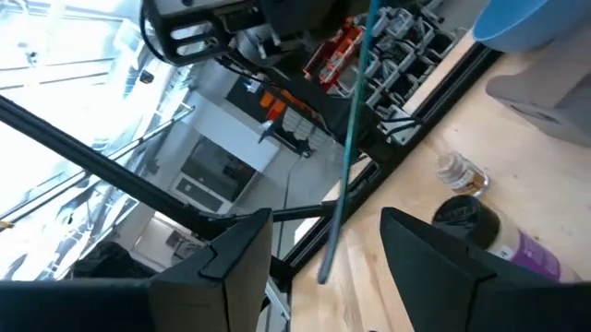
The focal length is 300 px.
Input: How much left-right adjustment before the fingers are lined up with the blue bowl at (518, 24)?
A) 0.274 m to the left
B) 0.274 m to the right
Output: B
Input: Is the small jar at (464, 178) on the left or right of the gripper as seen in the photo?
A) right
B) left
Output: A
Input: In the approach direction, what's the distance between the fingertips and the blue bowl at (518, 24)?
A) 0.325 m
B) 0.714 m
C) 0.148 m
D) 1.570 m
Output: A
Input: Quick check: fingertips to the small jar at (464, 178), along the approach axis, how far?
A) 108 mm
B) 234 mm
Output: B
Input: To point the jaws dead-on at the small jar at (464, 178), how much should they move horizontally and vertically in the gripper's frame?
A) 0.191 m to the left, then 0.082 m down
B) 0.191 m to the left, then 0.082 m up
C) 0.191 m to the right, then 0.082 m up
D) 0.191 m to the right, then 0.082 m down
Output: D
